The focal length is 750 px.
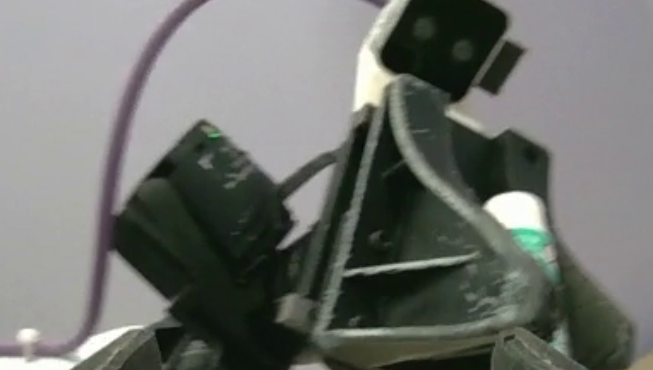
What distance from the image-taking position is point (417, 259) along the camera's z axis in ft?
0.743

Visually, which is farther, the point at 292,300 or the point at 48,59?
the point at 48,59

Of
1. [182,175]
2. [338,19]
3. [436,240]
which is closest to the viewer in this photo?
[436,240]

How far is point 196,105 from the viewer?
2.429 feet

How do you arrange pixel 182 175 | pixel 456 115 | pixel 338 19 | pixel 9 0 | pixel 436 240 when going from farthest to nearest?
pixel 338 19 > pixel 9 0 > pixel 182 175 > pixel 456 115 > pixel 436 240

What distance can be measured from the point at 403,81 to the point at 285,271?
10.2 cm

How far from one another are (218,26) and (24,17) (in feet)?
0.577

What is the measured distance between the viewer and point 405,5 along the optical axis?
28.6 cm

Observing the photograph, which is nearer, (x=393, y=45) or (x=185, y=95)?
(x=393, y=45)

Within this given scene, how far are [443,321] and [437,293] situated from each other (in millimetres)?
10

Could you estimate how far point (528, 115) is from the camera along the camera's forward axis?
31.90 inches

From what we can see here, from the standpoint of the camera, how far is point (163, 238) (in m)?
0.316

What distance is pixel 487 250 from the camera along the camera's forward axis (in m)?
0.190

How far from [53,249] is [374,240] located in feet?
1.862

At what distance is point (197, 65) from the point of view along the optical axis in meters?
0.736

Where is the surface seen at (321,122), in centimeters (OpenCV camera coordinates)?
(-0.5, -6.2, 76.6)

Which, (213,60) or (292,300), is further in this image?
(213,60)

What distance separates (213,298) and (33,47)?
1.567ft

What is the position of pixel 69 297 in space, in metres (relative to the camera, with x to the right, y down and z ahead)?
(-0.257, 0.112, 0.736)

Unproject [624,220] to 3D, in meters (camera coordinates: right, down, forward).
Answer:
(0.342, 0.041, 0.849)

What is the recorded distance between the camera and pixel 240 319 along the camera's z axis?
32.7 cm

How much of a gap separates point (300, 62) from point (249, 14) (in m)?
0.067

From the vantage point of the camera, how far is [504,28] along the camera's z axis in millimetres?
295
